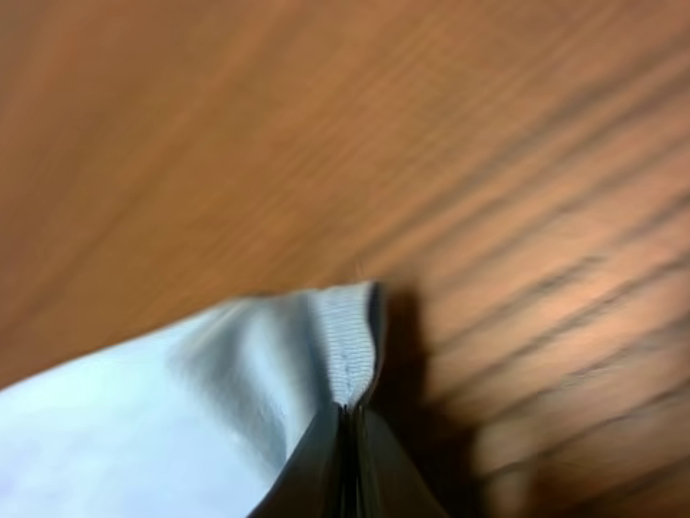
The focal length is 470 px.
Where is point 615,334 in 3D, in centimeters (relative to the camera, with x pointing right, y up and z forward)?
(5.4, -1.5, 9.2)

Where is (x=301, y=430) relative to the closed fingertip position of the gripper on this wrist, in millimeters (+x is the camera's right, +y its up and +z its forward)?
(-13, -12, 32)

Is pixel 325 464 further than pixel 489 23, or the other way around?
pixel 489 23

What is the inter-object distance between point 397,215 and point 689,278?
6.5cm

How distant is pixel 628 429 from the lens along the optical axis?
8.9cm

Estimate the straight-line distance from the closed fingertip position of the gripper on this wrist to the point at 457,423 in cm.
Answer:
2.9

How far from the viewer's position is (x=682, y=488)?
0.083m

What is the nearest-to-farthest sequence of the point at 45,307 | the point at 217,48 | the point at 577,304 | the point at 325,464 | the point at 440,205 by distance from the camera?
the point at 325,464 → the point at 577,304 → the point at 440,205 → the point at 217,48 → the point at 45,307

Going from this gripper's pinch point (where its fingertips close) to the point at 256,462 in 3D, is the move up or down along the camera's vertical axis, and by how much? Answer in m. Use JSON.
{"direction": "down", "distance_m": 0.026}

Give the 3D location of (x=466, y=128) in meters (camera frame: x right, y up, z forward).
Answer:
(0.030, 0.032, 0.114)

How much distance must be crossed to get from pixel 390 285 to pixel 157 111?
135 mm

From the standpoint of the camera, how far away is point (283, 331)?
0.135m

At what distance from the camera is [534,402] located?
99 millimetres

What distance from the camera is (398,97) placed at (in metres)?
0.127

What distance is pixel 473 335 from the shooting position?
0.108 metres

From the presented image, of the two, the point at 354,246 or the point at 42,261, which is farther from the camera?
the point at 42,261

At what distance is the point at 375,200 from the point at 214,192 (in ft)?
0.224

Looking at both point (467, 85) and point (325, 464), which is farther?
point (467, 85)

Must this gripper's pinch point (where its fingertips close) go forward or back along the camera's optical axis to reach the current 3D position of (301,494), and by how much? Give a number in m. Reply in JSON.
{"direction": "back", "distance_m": 0.036}

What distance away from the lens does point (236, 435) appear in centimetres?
14.4

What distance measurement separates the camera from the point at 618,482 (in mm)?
89

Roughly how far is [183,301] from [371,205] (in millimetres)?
85

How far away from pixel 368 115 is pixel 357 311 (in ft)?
0.182

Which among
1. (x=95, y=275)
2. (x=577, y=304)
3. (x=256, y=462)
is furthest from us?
(x=95, y=275)

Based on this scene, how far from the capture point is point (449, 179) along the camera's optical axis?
0.380 ft

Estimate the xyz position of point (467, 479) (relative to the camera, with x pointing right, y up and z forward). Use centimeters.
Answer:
(2.8, -5.0, 10.5)

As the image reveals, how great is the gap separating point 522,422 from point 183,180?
14.3 centimetres
